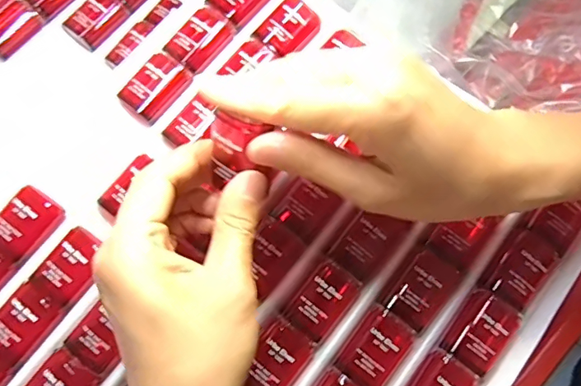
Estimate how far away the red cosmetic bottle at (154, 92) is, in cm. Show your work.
Opposite edges: (177, 61), (132, 111)
Actual size ≈ 4.3 cm
Size in pixels = √((177 - 132)² + (111 - 61)²) = 67 px
Focal length ≈ 490 px
Distance = focal length · actual size / size in pixels = 490 · 4.3 / 67 = 31.4 cm
